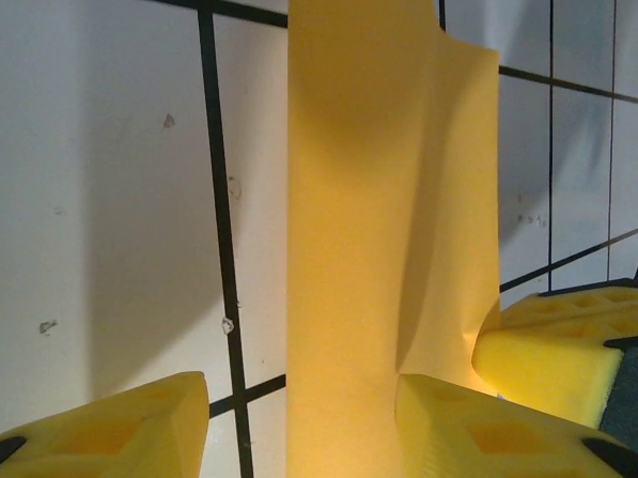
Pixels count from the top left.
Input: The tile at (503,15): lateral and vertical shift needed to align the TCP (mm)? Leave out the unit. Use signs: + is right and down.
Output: +91, -79
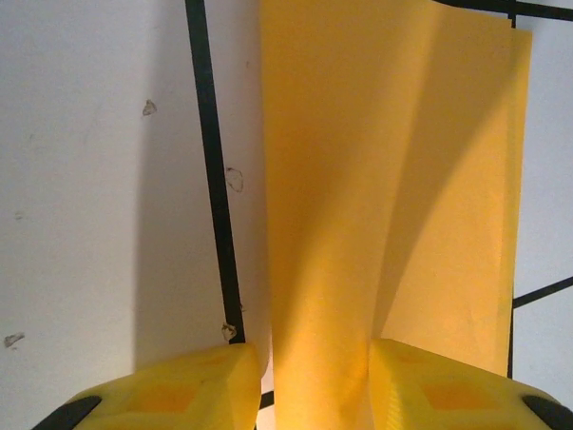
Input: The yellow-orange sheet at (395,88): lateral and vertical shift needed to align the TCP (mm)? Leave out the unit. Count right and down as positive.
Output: +23, -59
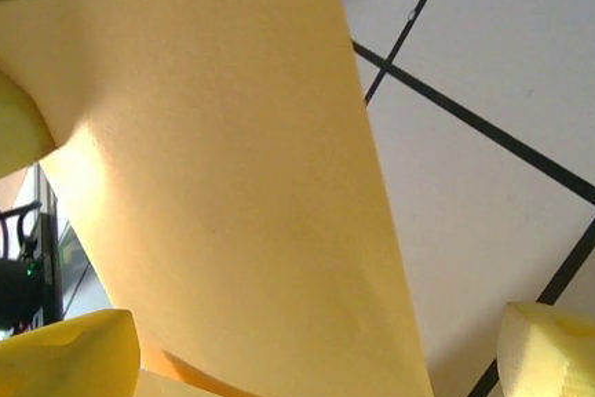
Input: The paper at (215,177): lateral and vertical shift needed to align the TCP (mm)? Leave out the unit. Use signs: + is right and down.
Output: -17, -24
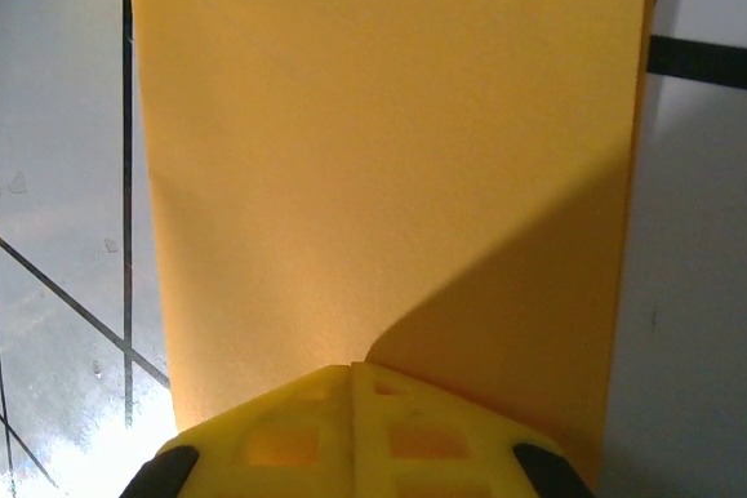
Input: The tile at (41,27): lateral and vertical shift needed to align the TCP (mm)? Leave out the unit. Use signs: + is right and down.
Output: -84, -54
